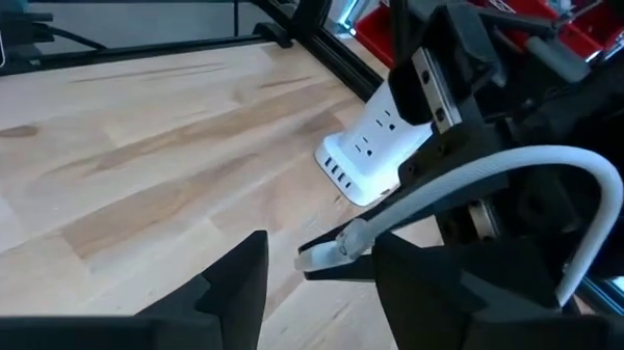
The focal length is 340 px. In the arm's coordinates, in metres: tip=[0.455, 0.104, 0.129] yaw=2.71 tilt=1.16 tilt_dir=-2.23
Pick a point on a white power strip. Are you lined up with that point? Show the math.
White power strip: pixel (361, 154)
Going straight down, the gripper lands at: (312, 257)
Offset right in the picture ≈ 0.117 m
Offset up in the picture ≈ 0.202 m
Picture right, in the arm's axes = (cos(yaw), sin(yaw)) = (cos(2.71), sin(2.71)) = (-0.908, 0.418)
Picture up, in the arm's axes = (-sin(yaw), cos(yaw)) = (-0.418, -0.908)
Move = offset right × picture right + offset up × picture up = 0.117 × (-0.908, 0.418) + 0.202 × (-0.418, -0.908) = (-0.191, -0.135) m
Target = tip + move = (0.455, 0.104) + (-0.191, -0.135) = (0.264, -0.031) m
Length of the move = √((-0.191)² + (-0.135)²) = 0.234 m
Lined up (within 0.02 m)? 0.234 ≥ 0.02, so no
